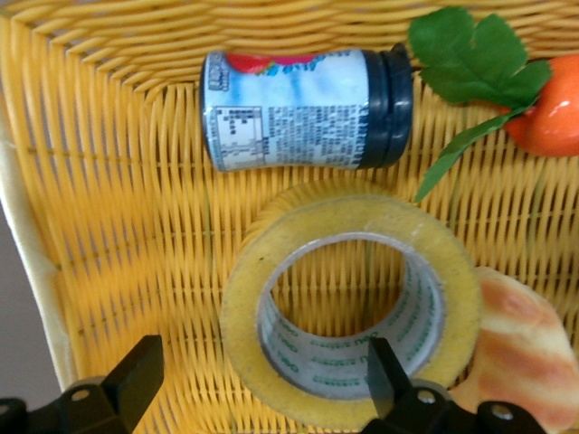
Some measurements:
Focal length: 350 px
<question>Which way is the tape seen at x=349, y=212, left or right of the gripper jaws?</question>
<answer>Right, judging by the image.</answer>
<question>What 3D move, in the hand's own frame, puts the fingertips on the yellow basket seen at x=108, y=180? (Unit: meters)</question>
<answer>The hand-frame displacement from the fingertips to the yellow basket seen at x=108, y=180 is 0.08 m left, 0.08 m up and 0.01 m forward.</answer>
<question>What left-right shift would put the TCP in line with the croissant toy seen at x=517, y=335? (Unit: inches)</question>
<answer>5 in right, more or less.</answer>
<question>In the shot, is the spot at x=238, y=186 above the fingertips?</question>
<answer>Yep.</answer>
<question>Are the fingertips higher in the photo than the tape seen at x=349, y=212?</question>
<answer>Nope.</answer>
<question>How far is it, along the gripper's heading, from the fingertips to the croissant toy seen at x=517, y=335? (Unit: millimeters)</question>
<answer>Close to 7 mm.</answer>
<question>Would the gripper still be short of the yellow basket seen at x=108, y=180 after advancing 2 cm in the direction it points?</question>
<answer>nope</answer>
